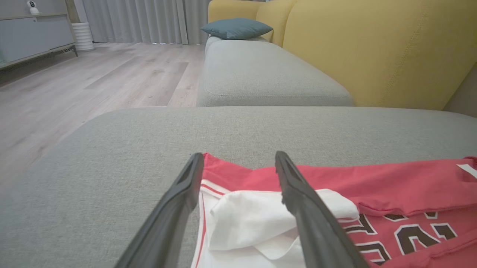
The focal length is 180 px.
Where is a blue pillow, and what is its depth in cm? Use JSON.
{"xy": [236, 28], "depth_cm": 146.1}
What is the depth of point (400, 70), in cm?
53.7
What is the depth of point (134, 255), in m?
0.052
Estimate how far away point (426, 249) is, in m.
0.162
